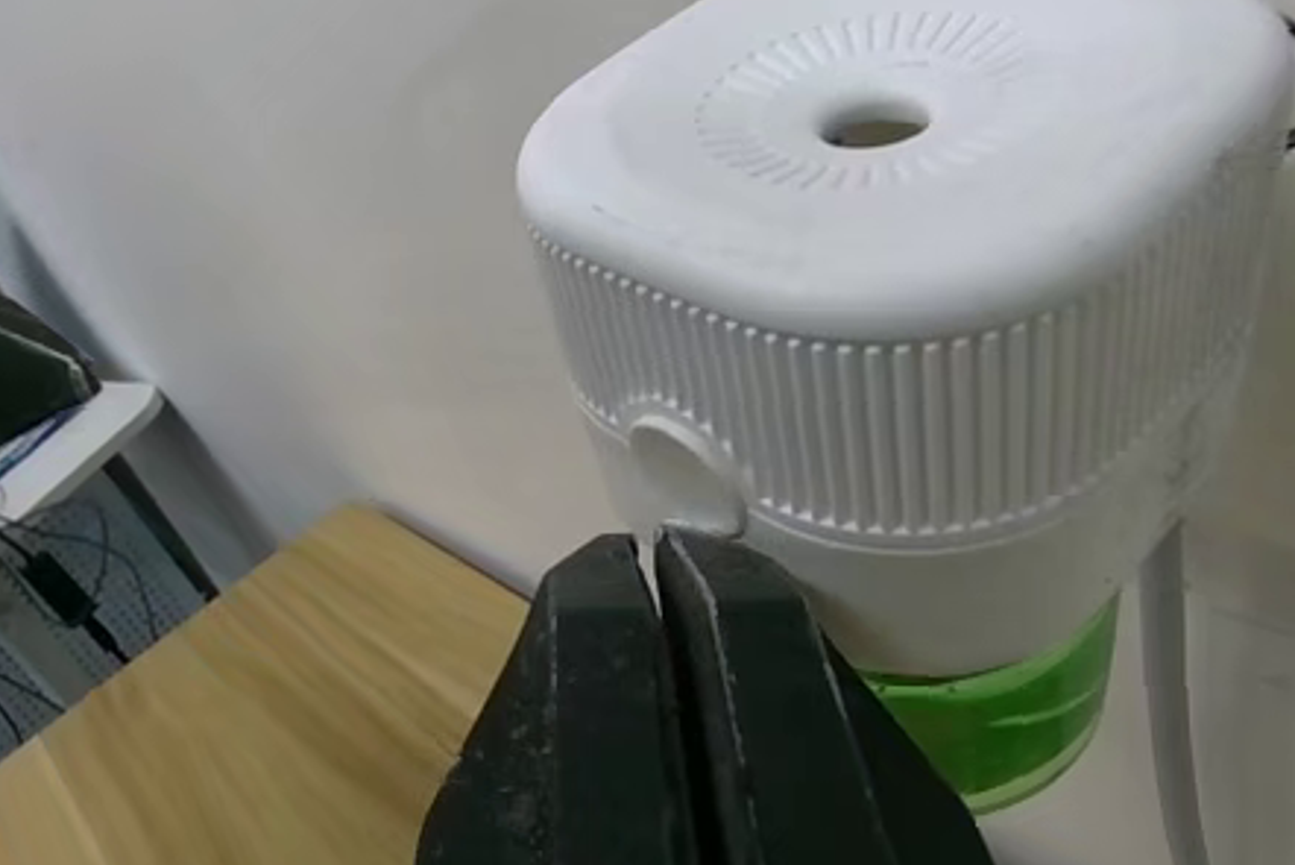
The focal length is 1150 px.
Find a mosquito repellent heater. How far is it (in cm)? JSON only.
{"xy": [900, 230], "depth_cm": 8.0}
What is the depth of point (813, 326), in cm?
8.0
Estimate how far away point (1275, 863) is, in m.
0.237
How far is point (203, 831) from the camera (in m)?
0.457
